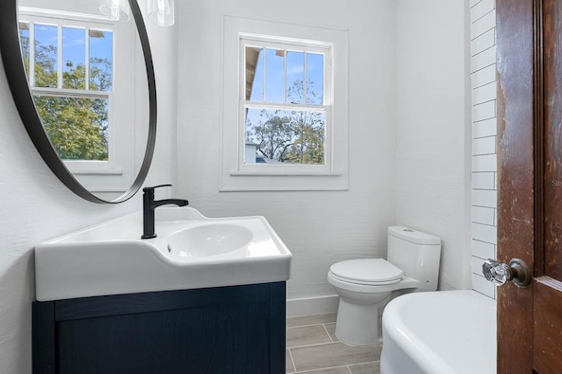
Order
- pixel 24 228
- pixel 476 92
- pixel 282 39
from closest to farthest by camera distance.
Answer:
pixel 24 228 < pixel 476 92 < pixel 282 39

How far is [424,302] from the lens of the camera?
1.46 meters

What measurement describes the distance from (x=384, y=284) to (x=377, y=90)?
152 cm

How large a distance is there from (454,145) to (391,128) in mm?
650

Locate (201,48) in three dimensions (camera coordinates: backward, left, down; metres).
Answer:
(-1.98, 0.57, -1.00)

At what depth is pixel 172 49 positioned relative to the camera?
1.82 m

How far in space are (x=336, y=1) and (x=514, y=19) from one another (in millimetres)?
1989

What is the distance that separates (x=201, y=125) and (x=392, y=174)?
1573 mm

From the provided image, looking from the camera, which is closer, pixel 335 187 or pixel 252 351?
pixel 252 351

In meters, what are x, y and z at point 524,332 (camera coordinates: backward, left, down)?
(-0.54, -0.48, 0.28)

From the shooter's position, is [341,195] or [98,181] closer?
[98,181]

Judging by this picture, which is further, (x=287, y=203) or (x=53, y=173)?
(x=287, y=203)

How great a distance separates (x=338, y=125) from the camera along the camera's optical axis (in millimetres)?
2208

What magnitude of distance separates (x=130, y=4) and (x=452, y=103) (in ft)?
5.95

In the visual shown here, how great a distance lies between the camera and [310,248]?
2180 millimetres

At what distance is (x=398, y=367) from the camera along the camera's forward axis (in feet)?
3.60

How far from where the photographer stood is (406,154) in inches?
85.8

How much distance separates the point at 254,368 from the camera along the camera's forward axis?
28.5 inches

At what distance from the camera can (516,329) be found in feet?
1.84

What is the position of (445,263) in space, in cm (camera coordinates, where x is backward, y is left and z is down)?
(-181, -108, 50)

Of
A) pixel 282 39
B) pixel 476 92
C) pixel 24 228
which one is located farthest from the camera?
pixel 282 39

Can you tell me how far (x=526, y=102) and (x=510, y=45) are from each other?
0.45 ft

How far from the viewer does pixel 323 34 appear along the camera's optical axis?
2166 millimetres
